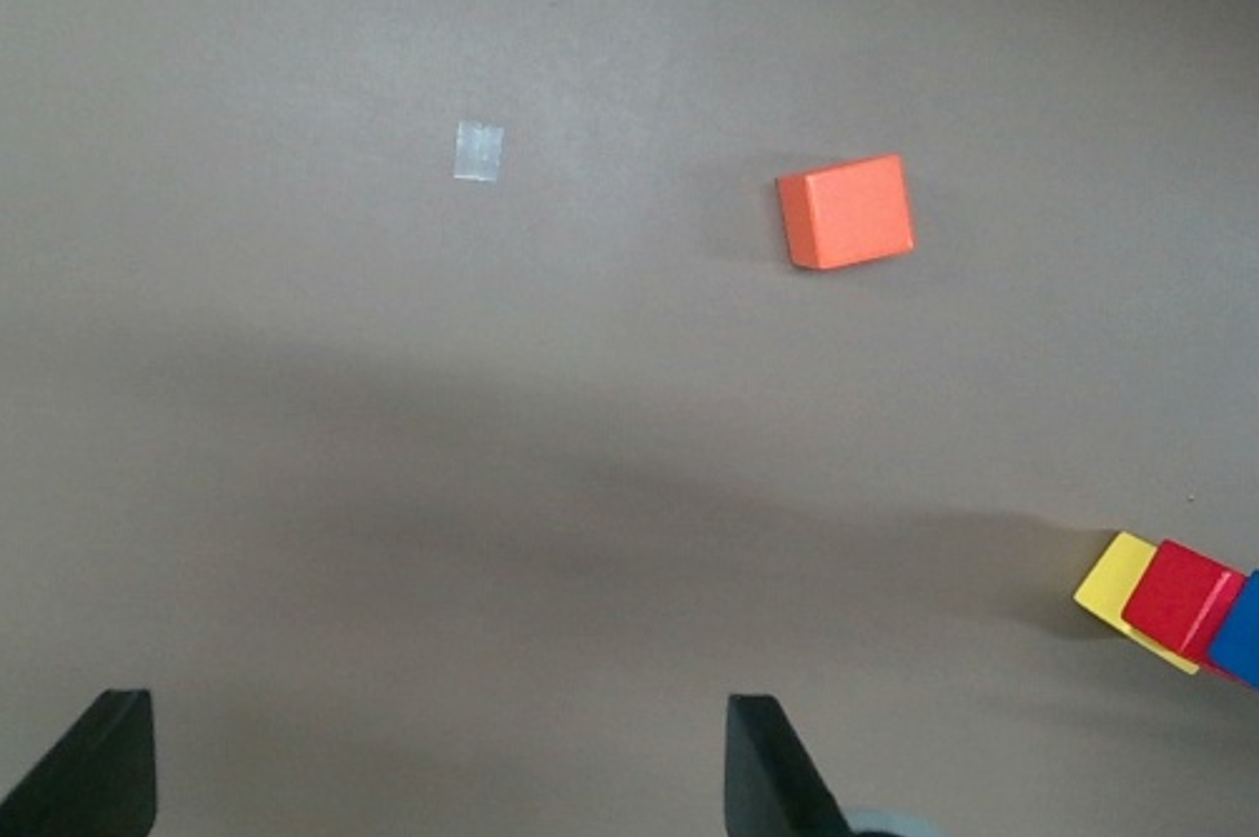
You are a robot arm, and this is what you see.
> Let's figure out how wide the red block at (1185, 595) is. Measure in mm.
About 45 millimeters
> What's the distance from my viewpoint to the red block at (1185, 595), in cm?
About 49.7 centimeters
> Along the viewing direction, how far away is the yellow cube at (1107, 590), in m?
About 0.546 meters
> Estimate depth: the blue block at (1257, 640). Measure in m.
About 0.463 meters
